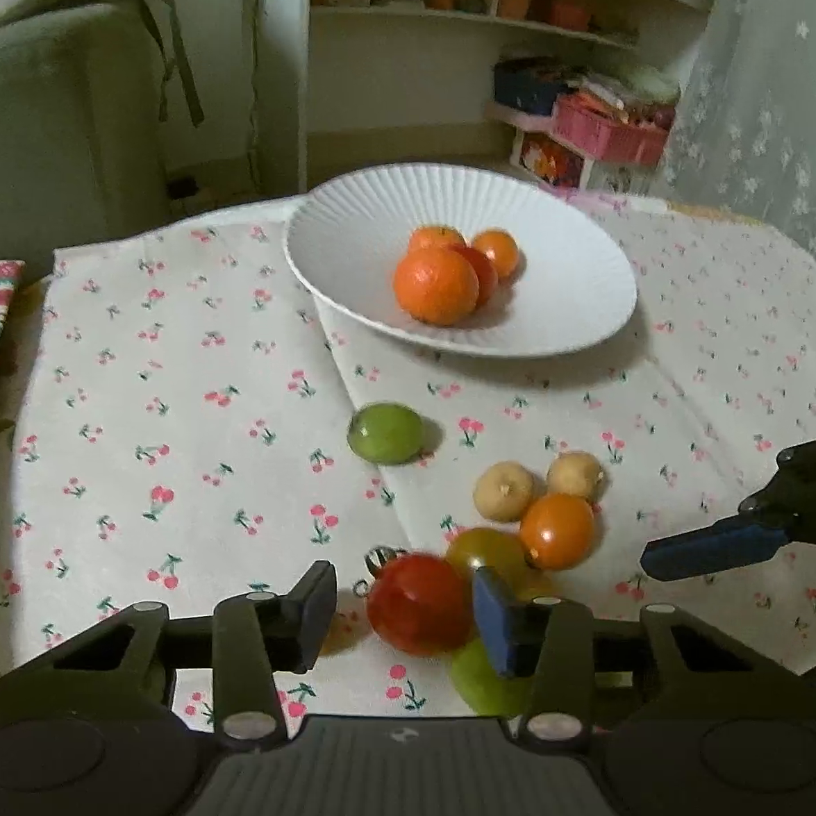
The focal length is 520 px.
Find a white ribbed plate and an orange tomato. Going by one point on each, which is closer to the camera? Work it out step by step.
White ribbed plate: pixel (558, 329), depth ≈ 26.0 cm
Orange tomato: pixel (558, 529), depth ≈ 20.0 cm
Compare the depths: 20.0 < 26.0
Closer: orange tomato
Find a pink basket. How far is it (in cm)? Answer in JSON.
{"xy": [612, 123], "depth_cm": 92.9}
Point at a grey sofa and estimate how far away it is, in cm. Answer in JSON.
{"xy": [17, 134], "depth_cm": 21.3}
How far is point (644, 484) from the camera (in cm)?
24.4
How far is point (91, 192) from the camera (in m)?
0.278
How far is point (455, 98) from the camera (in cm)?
114.8
